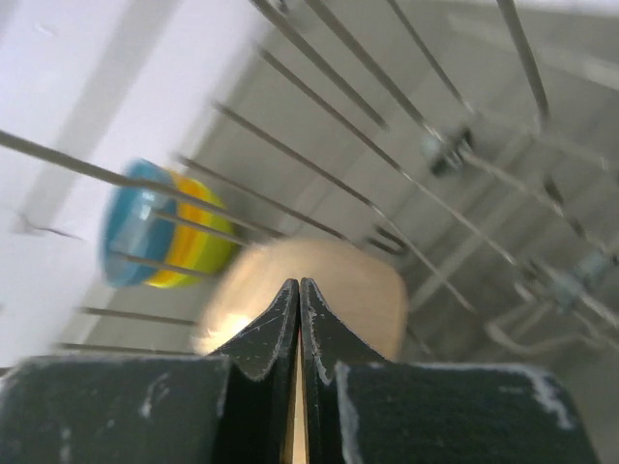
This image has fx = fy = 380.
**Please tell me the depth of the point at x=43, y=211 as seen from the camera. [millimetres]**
533 millimetres.

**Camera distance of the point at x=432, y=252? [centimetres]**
25.1 centimetres.

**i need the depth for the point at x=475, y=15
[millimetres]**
287 millimetres.

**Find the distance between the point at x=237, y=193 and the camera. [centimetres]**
42.1 centimetres.

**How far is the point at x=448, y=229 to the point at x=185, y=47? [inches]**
17.8 inches.

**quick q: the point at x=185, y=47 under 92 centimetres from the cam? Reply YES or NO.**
YES.

